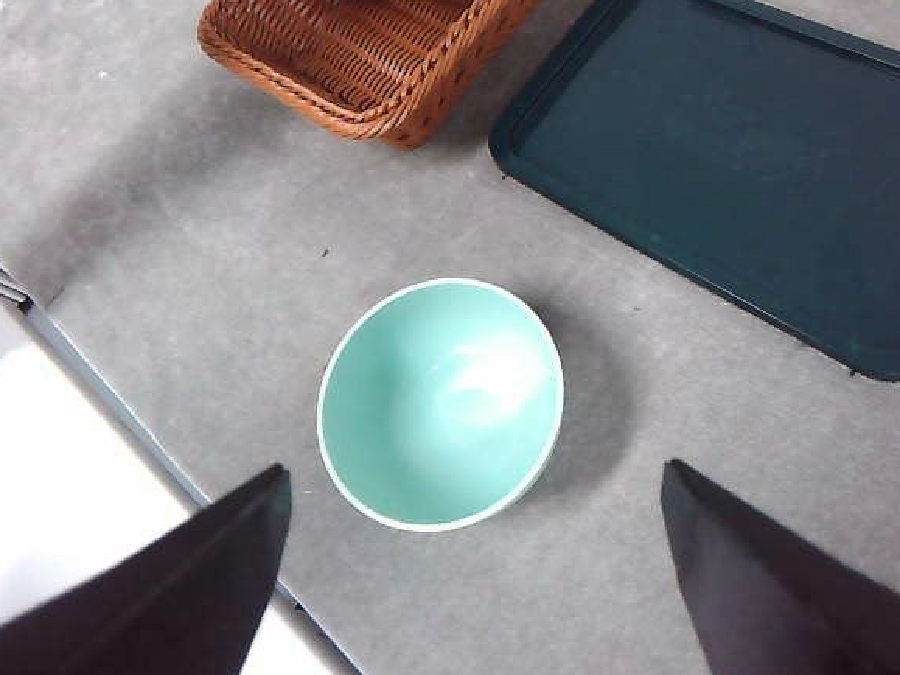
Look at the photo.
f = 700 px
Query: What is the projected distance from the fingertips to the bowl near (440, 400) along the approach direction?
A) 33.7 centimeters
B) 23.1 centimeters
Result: B
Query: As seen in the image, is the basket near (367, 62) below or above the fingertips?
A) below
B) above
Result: B
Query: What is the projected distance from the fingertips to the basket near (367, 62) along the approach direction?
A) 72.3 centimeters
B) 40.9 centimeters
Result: B
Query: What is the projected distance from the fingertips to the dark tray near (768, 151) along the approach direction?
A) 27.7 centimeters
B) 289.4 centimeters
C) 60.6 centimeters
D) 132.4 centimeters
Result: A
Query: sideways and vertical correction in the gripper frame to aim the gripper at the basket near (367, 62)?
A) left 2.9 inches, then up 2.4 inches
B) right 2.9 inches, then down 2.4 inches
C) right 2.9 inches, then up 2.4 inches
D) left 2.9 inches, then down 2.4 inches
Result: A
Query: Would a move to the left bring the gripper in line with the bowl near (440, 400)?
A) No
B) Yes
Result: B
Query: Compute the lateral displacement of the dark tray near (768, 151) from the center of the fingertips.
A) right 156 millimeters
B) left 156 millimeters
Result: A
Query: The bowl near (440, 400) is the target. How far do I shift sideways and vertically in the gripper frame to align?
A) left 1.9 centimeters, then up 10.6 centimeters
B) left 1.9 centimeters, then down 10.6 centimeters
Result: B
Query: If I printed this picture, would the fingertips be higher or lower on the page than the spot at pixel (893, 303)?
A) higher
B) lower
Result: B
